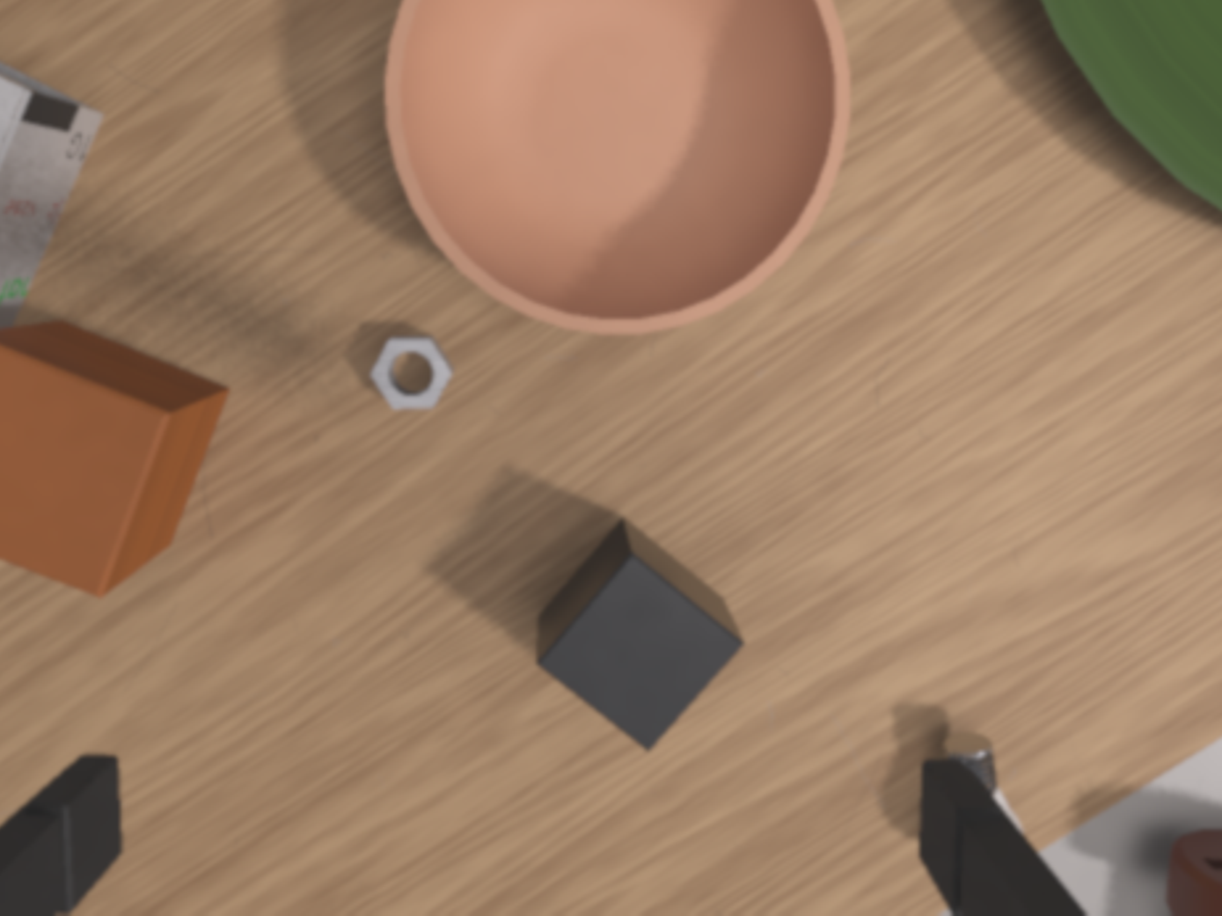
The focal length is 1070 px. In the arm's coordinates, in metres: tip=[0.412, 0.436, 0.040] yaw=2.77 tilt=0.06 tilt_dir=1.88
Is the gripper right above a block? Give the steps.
Block: at (67, 452)
Where the gripper would land: (537, 556)
Error right in the image ~ -0.093 m
Error up in the image ~ 0.034 m
Image right, in the arm's axes = (cos(yaw), sin(yaw)) = (cos(2.77), sin(2.77)) = (-0.932, 0.363)
Image up, in the arm's axes = (-sin(yaw), cos(yaw)) = (-0.363, -0.932)
Move = error right * image right + error up * image up = -0.093 * (-0.932, 0.363) + 0.034 * (-0.363, -0.932) = (0.074, -0.065) m
Goal = tip + move = (0.412, 0.436) + (0.074, -0.065) = (0.486, 0.371) m
Distance to move = sqrt(0.074**2 + (-0.065)**2) = 0.098 m
Lined up (within 0.02 m)? 0.098 >= 0.02, so no
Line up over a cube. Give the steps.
Cube: at (637, 634)
Where the gripper would land: (537, 556)
Error right in the image ~ 0.023 m
Error up in the image ~ -0.008 m
Image right, in the arm's axes = (cos(yaw), sin(yaw)) = (cos(2.77), sin(2.77)) = (-0.932, 0.363)
Image up, in the arm's axes = (-sin(yaw), cos(yaw)) = (-0.363, -0.932)
Move = error right * image right + error up * image up = 0.023 * (-0.932, 0.363) + (-0.008) * (-0.363, -0.932) = (-0.019, 0.016) m
Goal = tip + move = (0.412, 0.436) + (-0.019, 0.016) = (0.393, 0.452) m
Distance to move = sqrt((-0.019)**2 + 0.016**2) = 0.025 m
Already lined up (within 0.02 m)? 0.025 >= 0.02, so no
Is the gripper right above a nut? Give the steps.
Nut: at (391, 384)
Where the gripper would land: (537, 556)
Error right in the image ~ -0.033 m
Error up in the image ~ 0.044 m
Image right, in the arm's axes = (cos(yaw), sin(yaw)) = (cos(2.77), sin(2.77)) = (-0.932, 0.363)
Image up, in the arm's axes = (-sin(yaw), cos(yaw)) = (-0.363, -0.932)
Move = error right * image right + error up * image up = -0.033 * (-0.932, 0.363) + 0.044 * (-0.363, -0.932) = (0.015, -0.053) m
Goal = tip + move = (0.412, 0.436) + (0.015, -0.053) = (0.427, 0.383) m
Distance to move = sqrt(0.015**2 + (-0.053)**2) = 0.055 m
Lined up (within 0.02 m)? 0.055 >= 0.02, so no
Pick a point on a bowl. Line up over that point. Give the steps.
Bowl: at (618, 106)
Where the gripper would land: (537, 556)
Error right in the image ~ 0.019 m
Error up in the image ~ 0.107 m
Image right, in the arm's axes = (cos(yaw), sin(yaw)) = (cos(2.77), sin(2.77)) = (-0.932, 0.363)
Image up, in the arm's axes = (-sin(yaw), cos(yaw)) = (-0.363, -0.932)
Move = error right * image right + error up * image up = 0.019 * (-0.932, 0.363) + 0.107 * (-0.363, -0.932) = (-0.057, -0.093) m
Goal = tip + move = (0.412, 0.436) + (-0.057, -0.093) = (0.355, 0.343) m
Distance to move = sqrt((-0.057)**2 + (-0.093)**2) = 0.109 m
Already lined up (within 0.02 m)? 0.109 >= 0.02, so no
